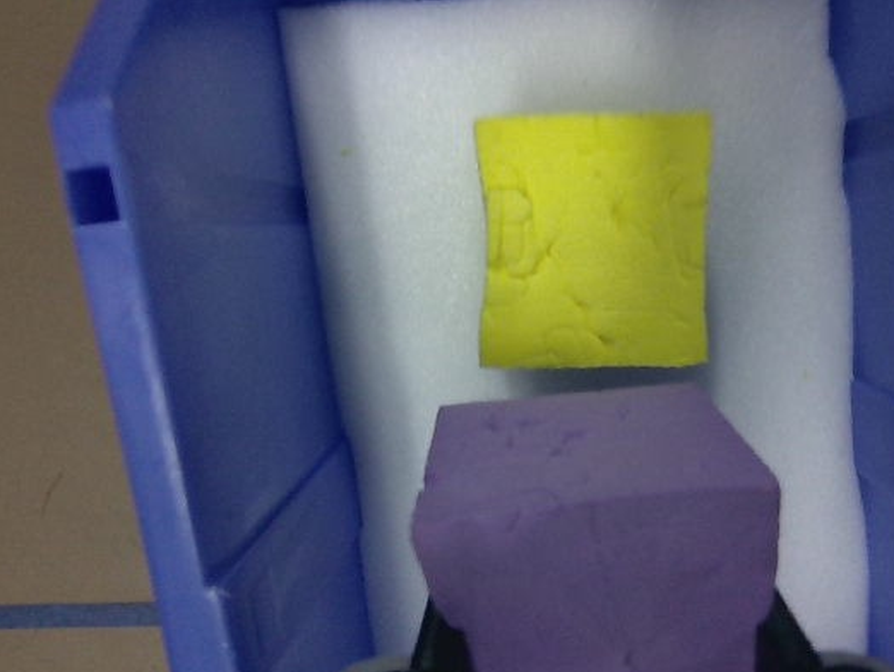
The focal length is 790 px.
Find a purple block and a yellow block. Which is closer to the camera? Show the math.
Purple block: at (596, 561), depth ≈ 12.5 cm
Yellow block: at (593, 237), depth ≈ 20.1 cm
Depths: 12.5 < 20.1
Answer: purple block
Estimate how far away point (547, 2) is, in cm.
24.3
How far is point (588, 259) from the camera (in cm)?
20.2
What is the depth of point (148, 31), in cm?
16.2
